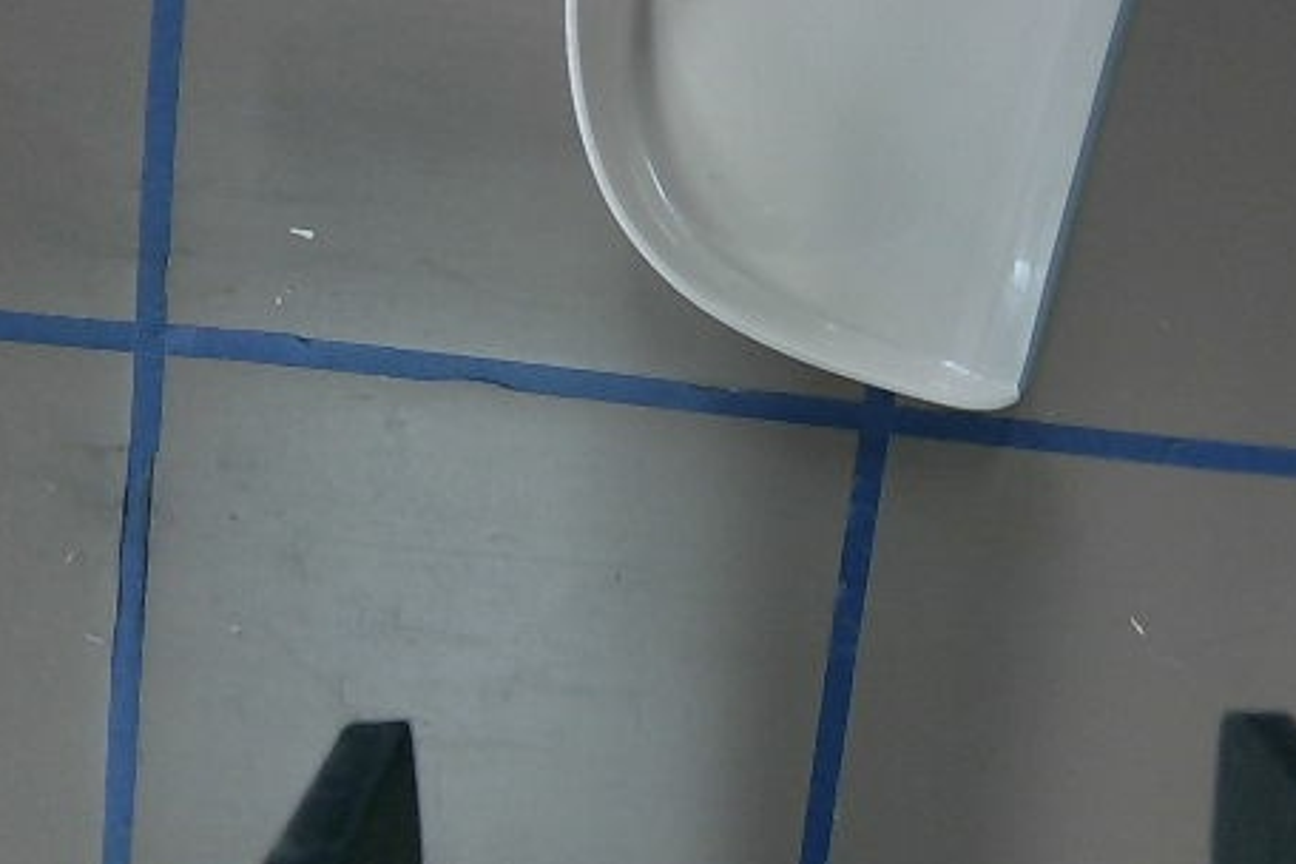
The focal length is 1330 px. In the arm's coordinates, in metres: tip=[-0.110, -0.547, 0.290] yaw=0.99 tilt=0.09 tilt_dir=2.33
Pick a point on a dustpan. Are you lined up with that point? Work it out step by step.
Dustpan: pixel (899, 66)
Where the gripper would land: (757, 418)
Error right in the image ≈ 0.046 m
Error up in the image ≈ 0.112 m
Image right, in the arm's axes = (cos(yaw), sin(yaw)) = (cos(0.99), sin(0.99)) = (0.549, 0.836)
Image up, in the arm's axes = (-sin(yaw), cos(yaw)) = (-0.836, 0.549)
Move = error right × image right + error up × image up = 0.046 × (0.549, 0.836) + 0.112 × (-0.836, 0.549) = (-0.068, 0.100) m
Goal = tip + move = (-0.110, -0.547) + (-0.068, 0.100) = (-0.178, -0.447) m
Distance to move = √((-0.068)² + 0.100²) = 0.121 m
Lined up (within 0.02 m)? 0.121 ≥ 0.02, so no
